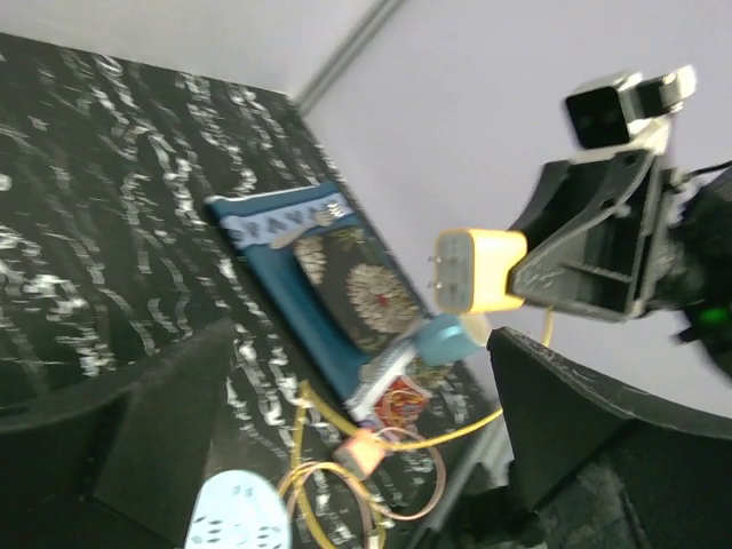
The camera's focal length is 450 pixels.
**Question:** Give the depth of the point at (199,474) relative to the camera. Give it in inches.
**Answer:** 4.8in

**Question:** For this image, determine the depth of the point at (420,60). Give it in inches.
**Answer:** 32.2in

**Question:** Is the point at (200,410) or is the point at (461,446) the farther one from the camera?
**Answer:** the point at (461,446)

**Question:** the point at (230,31) vs the point at (665,136), which is further away
**Answer:** the point at (230,31)

**Question:** From the camera, how far is the point at (187,459) in inches?
**Answer:** 4.4in

**Question:** Now find how far the point at (665,136) is from the point at (199,474). Give it in inches.
**Answer:** 12.6in

